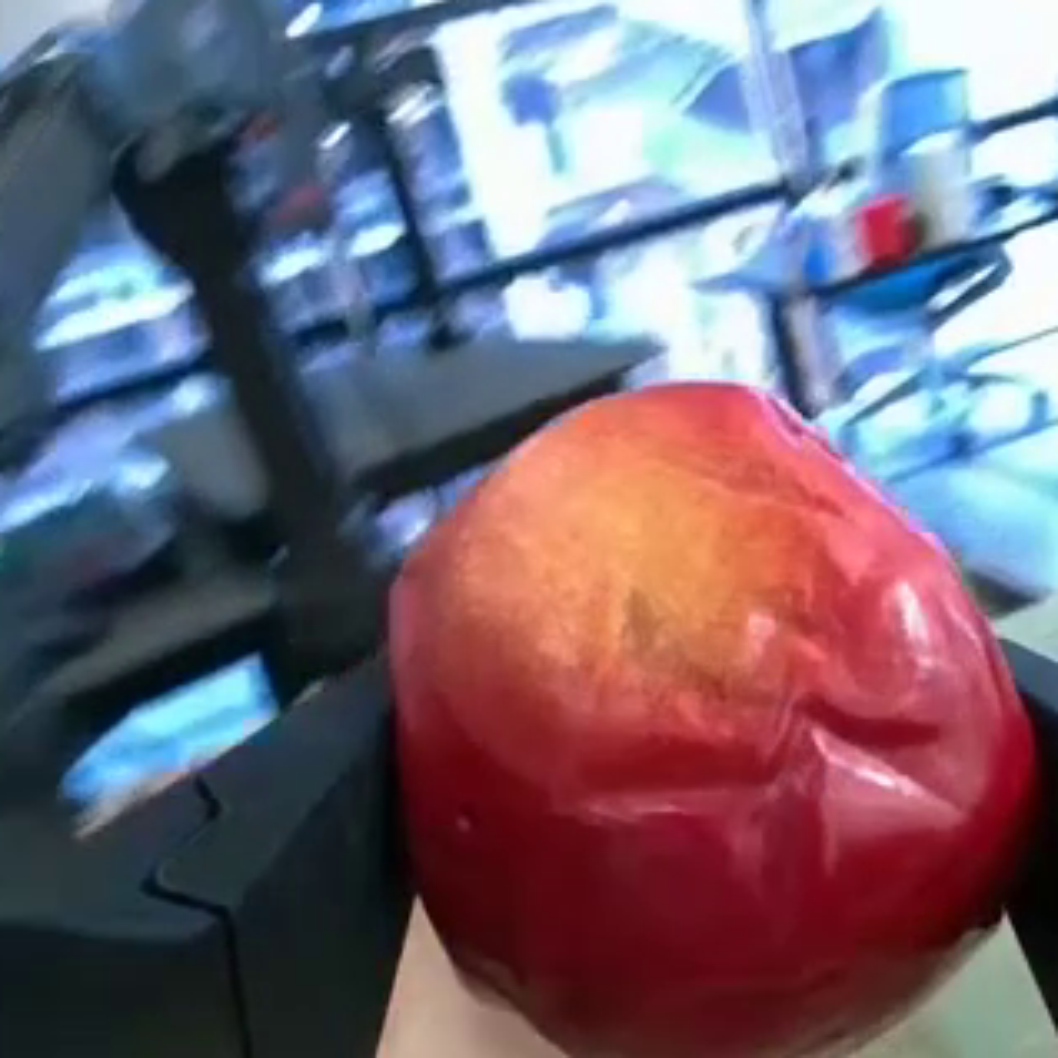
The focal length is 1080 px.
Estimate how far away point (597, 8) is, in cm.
348.7
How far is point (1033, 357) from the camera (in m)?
3.704
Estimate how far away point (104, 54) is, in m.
0.452
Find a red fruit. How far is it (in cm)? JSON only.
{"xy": [716, 736], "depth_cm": 7.6}
